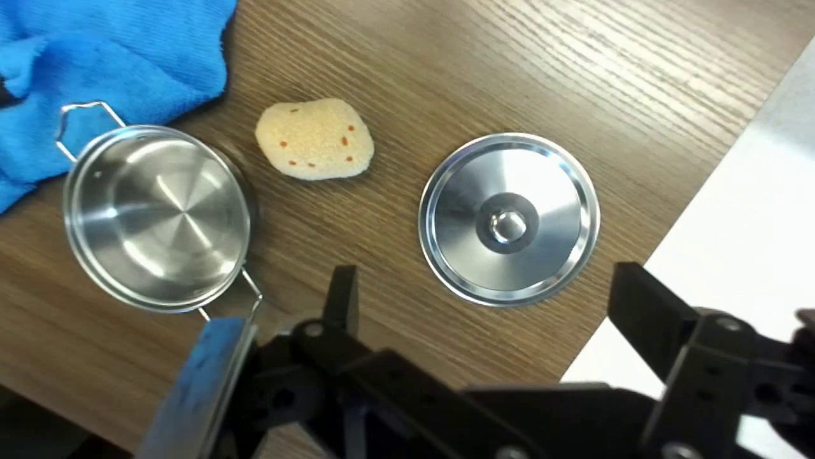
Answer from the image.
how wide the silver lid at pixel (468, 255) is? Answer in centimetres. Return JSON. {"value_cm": 10.2}
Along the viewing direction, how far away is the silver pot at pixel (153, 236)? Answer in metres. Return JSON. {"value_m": 0.267}
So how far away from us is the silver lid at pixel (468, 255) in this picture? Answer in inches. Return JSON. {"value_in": 10.7}
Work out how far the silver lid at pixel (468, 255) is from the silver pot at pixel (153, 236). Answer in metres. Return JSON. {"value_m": 0.180}
